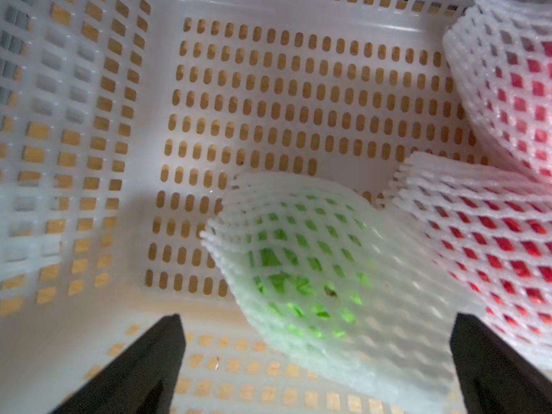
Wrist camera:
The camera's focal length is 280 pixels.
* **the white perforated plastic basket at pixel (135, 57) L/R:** left
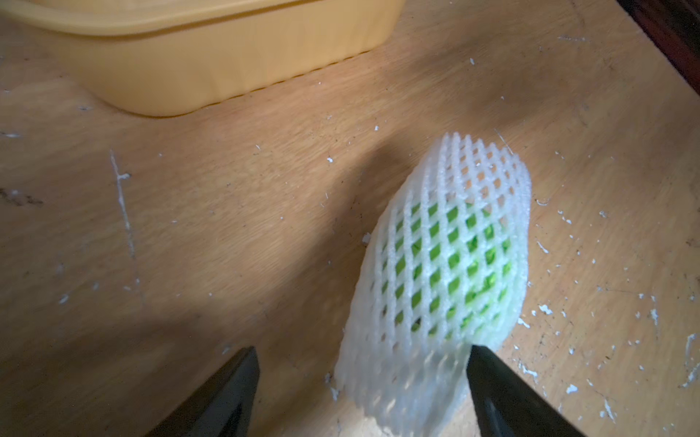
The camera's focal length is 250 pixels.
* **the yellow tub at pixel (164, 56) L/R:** left
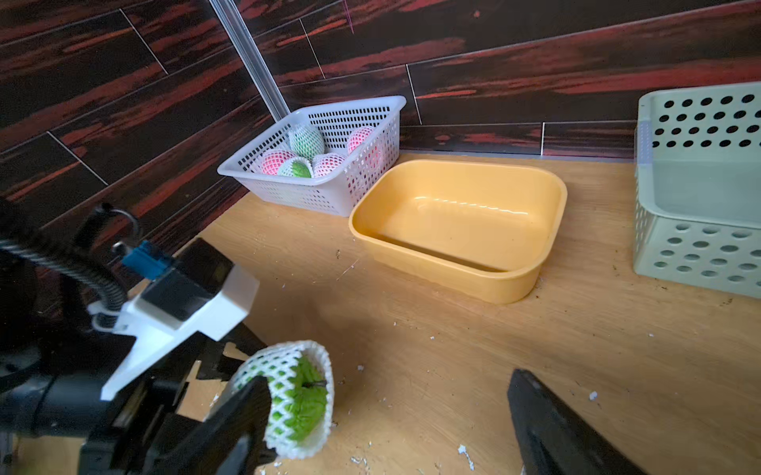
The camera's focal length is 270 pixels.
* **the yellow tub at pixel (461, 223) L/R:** right
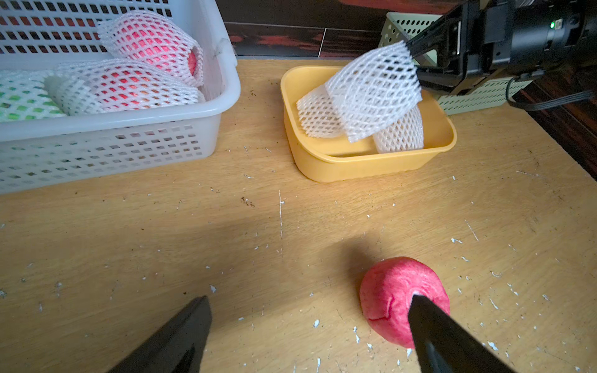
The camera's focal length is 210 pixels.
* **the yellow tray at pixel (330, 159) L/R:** right
